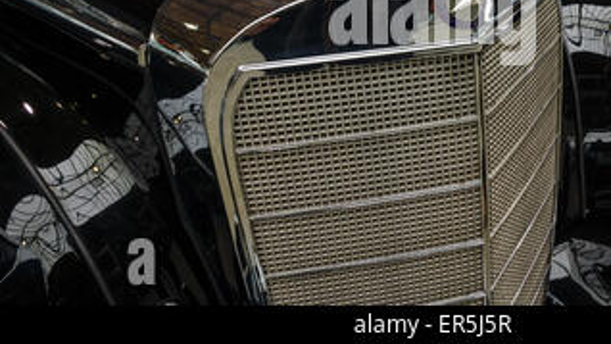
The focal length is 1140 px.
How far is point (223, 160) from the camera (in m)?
1.08
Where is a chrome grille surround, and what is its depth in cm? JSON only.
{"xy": [398, 172], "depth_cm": 113.9}
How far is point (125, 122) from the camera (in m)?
1.14
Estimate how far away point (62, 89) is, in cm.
113.8
